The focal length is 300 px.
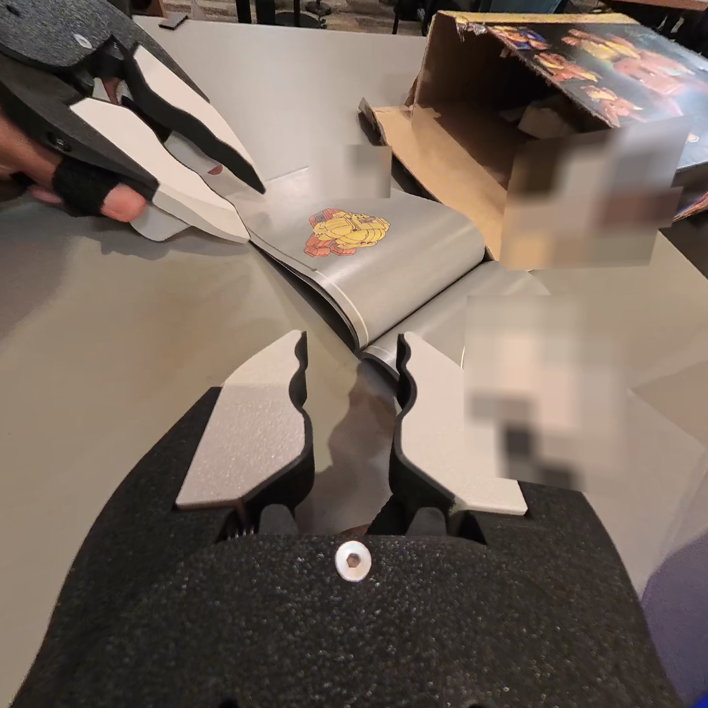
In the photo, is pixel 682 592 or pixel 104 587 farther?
pixel 682 592

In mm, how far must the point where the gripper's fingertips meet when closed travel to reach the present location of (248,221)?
147

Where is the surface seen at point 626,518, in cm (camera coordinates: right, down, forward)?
(14.5, 8.8, 15.8)

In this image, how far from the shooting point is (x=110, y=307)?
0.593 feet

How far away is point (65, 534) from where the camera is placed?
0.419 feet

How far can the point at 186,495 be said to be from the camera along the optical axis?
6.3 centimetres

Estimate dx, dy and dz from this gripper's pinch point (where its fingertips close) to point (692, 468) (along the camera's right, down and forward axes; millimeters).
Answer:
(202, 77, 33)

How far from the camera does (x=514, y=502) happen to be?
64 millimetres

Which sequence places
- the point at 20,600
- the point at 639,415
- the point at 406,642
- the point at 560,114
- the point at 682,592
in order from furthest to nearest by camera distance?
the point at 560,114
the point at 639,415
the point at 682,592
the point at 20,600
the point at 406,642

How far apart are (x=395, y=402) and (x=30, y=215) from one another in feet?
0.916

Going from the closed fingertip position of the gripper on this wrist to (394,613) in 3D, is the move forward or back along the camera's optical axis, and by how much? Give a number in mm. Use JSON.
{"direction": "back", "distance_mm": 100}

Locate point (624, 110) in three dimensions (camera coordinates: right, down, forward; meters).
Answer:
(0.207, -0.186, 0.227)

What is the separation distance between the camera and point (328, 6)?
2645mm

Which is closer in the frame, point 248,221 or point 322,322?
point 322,322

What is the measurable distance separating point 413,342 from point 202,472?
0.275 ft

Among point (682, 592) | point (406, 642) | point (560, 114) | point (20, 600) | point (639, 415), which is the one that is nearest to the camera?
point (406, 642)

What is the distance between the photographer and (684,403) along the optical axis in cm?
19.9

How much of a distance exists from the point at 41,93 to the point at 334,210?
16.1 centimetres

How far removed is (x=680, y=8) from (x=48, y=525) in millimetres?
2764

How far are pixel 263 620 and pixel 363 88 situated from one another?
47.7 cm

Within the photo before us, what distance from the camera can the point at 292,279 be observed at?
20.8 cm

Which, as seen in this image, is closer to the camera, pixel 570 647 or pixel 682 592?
pixel 570 647

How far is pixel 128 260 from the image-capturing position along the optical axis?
0.198 m

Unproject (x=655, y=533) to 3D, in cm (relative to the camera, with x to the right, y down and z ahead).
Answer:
(15.9, 9.5, 15.6)

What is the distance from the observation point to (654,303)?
0.795 ft

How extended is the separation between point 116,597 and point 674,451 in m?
0.269

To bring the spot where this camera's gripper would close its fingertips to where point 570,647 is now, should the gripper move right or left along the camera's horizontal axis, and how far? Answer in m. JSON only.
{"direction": "right", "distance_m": 0.031}
